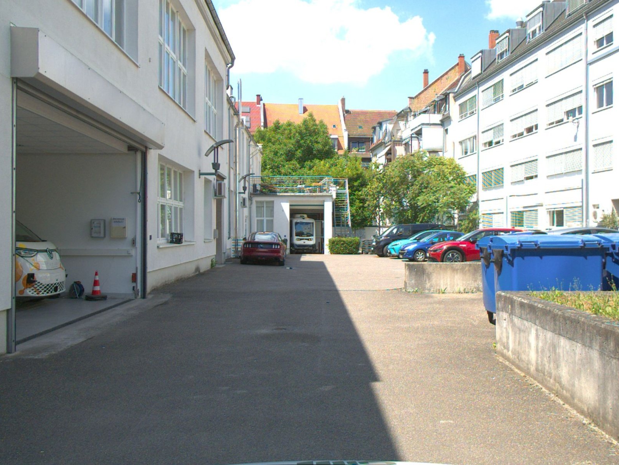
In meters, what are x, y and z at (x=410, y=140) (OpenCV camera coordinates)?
(10.60, -9.23, 65.66)

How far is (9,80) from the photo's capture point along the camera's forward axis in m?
7.50

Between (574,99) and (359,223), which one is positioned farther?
(359,223)

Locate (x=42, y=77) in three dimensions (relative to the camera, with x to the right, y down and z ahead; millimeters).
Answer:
(-3279, -1808, 7686)

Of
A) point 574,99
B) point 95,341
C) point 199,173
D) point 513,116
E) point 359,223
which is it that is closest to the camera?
point 95,341

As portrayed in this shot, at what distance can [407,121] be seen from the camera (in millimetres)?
69362

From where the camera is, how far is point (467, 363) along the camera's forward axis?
679 cm

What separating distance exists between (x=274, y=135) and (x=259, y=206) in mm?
31828

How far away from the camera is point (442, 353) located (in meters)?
7.34

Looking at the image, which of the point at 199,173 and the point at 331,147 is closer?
the point at 199,173

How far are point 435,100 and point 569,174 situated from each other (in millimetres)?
25149

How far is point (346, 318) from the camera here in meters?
10.7

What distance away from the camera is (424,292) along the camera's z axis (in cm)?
1421

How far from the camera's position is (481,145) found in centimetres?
4927

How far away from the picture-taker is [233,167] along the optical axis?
34.7 meters

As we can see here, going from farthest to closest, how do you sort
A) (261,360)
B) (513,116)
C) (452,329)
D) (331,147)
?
(331,147) > (513,116) > (452,329) > (261,360)

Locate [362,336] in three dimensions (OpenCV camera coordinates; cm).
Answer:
(74, 139, 871)

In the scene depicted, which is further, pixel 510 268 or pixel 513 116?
pixel 513 116

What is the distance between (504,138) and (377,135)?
109ft

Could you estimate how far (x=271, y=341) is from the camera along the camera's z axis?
8.44 metres

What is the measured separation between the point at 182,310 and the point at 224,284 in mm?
4577

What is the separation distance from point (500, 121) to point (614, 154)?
1460 cm

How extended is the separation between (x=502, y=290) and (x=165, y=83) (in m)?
11.5
